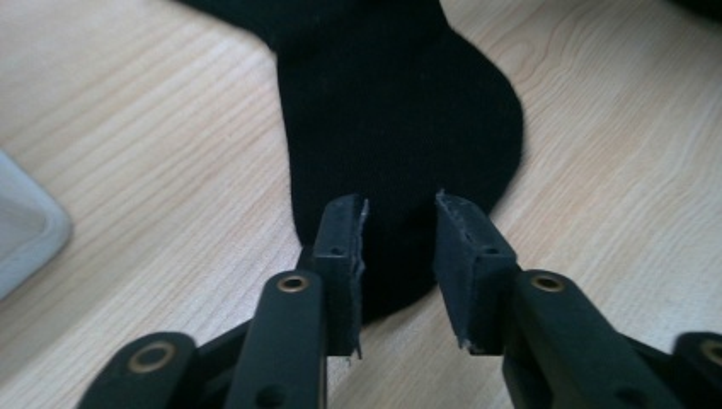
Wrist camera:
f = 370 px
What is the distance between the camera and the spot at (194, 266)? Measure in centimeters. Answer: 12.6
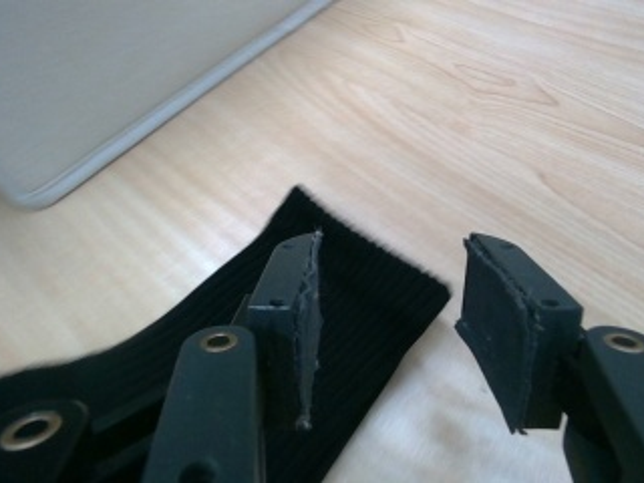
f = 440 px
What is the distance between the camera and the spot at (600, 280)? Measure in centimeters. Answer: 15.3
